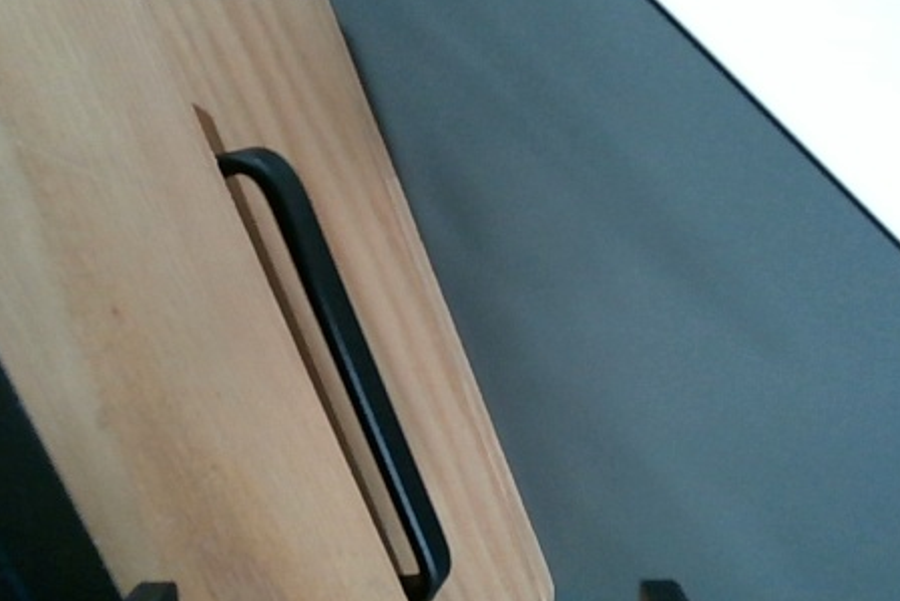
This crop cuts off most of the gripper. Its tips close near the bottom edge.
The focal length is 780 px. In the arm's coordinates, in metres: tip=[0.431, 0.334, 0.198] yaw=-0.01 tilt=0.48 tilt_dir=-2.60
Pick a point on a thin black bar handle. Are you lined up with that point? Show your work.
Thin black bar handle: at (266, 167)
Going straight down, the gripper lands at: (628, 280)
Error right in the image: about -0.088 m
Error up in the image: about 0.066 m
Image right, in the arm's axes = (cos(yaw), sin(yaw)) = (cos(-0.01), sin(-0.01)) = (1.000, -0.010)
Image up, in the arm's axes = (-sin(yaw), cos(yaw)) = (0.010, 1.000)
Move = error right * image right + error up * image up = -0.088 * (1.000, -0.010) + 0.066 * (0.010, 1.000) = (-0.087, 0.067) m
Target = tip + move = (0.431, 0.334) + (-0.087, 0.067) = (0.344, 0.401) m
Length of the move = sqrt((-0.087)^2 + 0.067^2) = 0.110 m
Lined up (within 0.02 m)? 0.110 >= 0.02, so no
